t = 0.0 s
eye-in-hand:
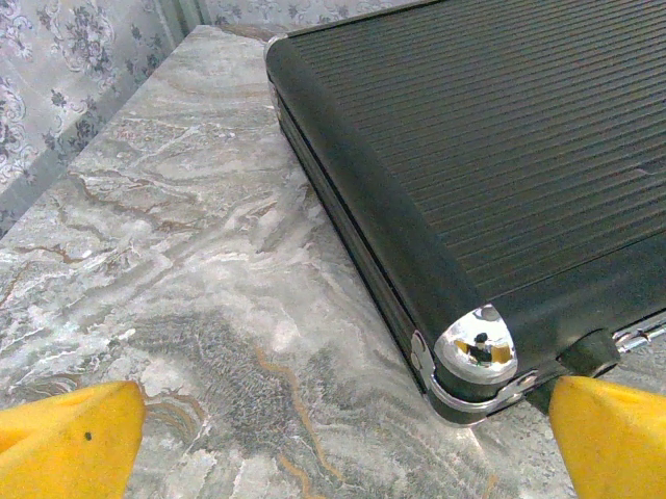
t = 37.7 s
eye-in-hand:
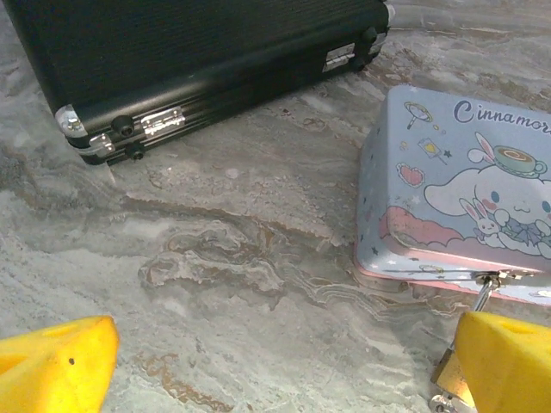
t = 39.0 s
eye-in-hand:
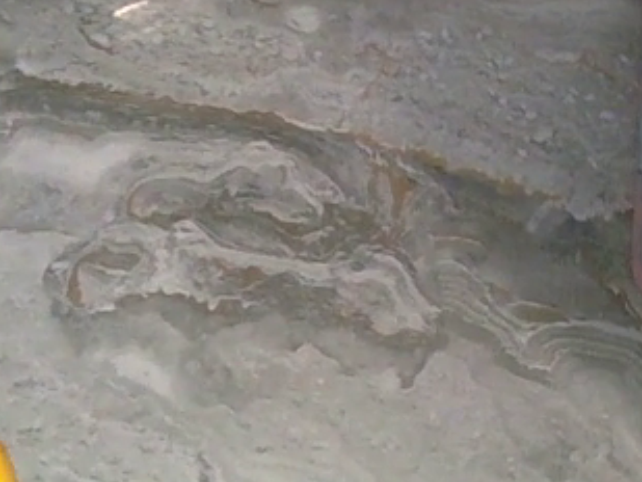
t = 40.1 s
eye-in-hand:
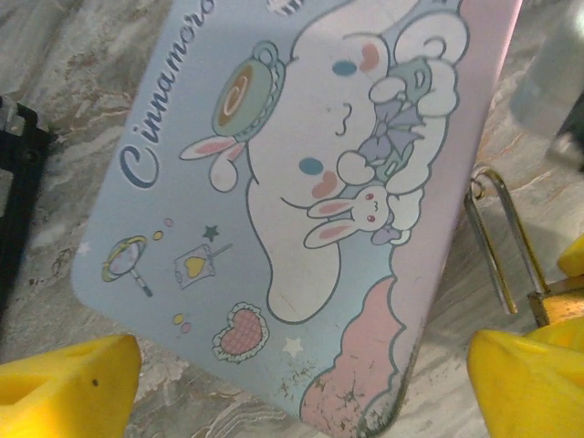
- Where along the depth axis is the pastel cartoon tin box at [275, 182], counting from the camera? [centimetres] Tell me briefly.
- Close to 11.6 centimeters.
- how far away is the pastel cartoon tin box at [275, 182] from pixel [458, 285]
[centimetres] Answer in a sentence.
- They're about 10.1 centimeters apart.
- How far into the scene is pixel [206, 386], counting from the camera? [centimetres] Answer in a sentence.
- The camera is 19.2 centimeters from pixel [206, 386].
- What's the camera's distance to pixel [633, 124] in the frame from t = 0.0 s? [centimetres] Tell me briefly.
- 14.9 centimeters from the camera.
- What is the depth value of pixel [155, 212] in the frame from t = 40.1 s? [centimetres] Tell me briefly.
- Approximately 13.0 centimeters.
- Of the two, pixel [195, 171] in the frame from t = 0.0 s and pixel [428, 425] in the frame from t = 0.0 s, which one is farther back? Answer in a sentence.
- Pixel [195, 171] in the frame from t = 0.0 s is further.
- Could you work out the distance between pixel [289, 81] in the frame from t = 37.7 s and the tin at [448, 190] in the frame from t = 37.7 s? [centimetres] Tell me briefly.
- About 16.7 centimeters, straight-line.
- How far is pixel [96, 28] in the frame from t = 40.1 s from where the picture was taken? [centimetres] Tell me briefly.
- Roughly 27.8 centimeters.
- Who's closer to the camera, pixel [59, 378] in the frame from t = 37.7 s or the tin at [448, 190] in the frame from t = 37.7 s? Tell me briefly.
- Pixel [59, 378] in the frame from t = 37.7 s.
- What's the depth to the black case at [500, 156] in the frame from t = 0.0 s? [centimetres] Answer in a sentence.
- It's roughly 14.4 centimeters from the lens.
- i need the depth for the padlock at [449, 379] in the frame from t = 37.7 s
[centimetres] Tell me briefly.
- 22.2 centimeters or so.
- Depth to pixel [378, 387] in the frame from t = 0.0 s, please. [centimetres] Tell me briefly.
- Maybe 16.1 centimeters.
